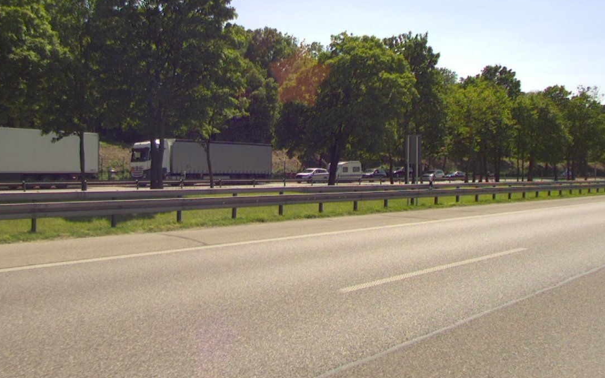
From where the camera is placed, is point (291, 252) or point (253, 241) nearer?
point (291, 252)

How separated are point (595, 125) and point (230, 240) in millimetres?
77275

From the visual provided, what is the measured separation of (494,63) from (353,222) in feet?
176

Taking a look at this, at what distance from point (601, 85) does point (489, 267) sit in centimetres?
8476

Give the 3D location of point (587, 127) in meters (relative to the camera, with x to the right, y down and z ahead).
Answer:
(36.27, -7.75, 77.72)

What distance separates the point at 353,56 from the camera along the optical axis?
113 feet

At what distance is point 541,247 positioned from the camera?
446 inches

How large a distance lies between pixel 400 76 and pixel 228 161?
63.5 ft

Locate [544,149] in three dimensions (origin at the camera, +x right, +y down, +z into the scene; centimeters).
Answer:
(2445, -395, 6111)

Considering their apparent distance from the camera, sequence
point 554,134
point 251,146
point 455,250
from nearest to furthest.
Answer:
1. point 455,250
2. point 251,146
3. point 554,134

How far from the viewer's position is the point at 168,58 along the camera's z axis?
860 inches

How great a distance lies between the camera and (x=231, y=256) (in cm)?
925

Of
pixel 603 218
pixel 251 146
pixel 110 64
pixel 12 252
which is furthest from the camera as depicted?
pixel 251 146

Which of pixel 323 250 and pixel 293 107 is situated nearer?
pixel 323 250

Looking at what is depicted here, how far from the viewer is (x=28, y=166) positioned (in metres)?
34.9

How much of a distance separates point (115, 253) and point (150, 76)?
17.2 metres

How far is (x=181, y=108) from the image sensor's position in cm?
2376

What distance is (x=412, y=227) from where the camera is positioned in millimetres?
14735

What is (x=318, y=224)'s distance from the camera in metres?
15.0

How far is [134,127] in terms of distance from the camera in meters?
24.0

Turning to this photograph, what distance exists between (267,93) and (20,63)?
4342cm

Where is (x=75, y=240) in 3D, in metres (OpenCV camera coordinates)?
(-4.58, 1.02, 10.62)

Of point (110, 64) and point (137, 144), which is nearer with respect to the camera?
point (110, 64)
